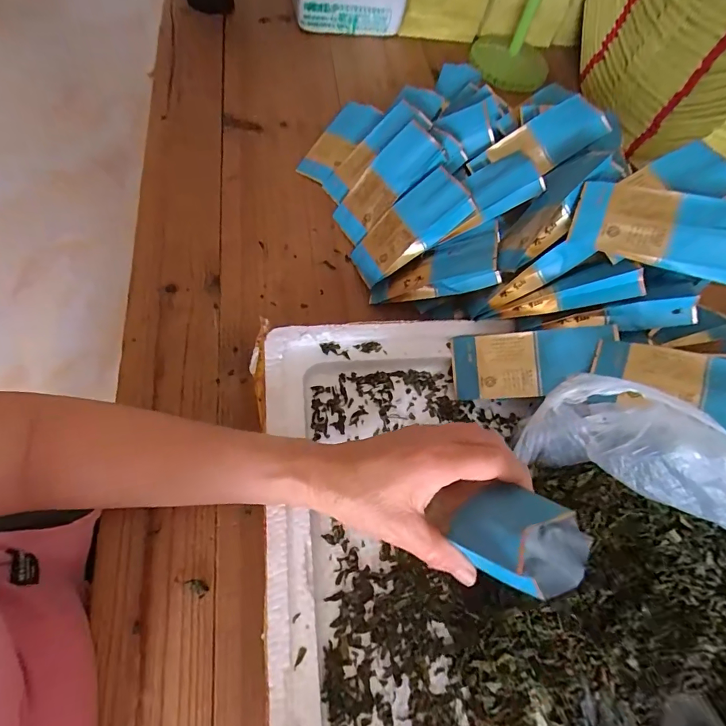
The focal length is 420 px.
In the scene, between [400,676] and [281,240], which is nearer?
[400,676]

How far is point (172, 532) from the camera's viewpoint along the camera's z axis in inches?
12.77

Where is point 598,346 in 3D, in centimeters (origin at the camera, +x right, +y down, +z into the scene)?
(18.6, -1.3, 33.3)

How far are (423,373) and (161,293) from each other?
259 millimetres

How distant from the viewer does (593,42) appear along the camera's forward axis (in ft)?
2.293

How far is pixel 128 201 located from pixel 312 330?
1.229 meters

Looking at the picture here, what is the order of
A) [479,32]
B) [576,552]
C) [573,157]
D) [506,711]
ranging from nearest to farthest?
[576,552] → [506,711] → [573,157] → [479,32]

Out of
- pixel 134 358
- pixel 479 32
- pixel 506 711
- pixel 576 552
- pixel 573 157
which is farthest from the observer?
pixel 479 32

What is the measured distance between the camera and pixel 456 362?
0.378 metres

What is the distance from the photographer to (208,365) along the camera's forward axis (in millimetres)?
388

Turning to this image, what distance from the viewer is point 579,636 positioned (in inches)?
11.05

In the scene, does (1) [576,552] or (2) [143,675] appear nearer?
(1) [576,552]

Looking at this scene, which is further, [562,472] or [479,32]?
[479,32]

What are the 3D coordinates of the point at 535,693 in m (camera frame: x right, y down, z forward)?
(0.119, 0.228, 0.291)

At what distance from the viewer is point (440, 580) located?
1.026 feet

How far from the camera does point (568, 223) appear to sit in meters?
0.352

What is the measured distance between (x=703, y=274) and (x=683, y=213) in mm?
47

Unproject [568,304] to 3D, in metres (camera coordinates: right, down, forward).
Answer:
(0.173, -0.049, 0.356)

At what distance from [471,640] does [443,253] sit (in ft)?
1.070

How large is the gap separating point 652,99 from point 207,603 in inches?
29.91

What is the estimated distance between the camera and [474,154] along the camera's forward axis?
46.2 cm

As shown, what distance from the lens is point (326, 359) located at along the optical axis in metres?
0.356

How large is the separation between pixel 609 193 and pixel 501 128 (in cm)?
18.0
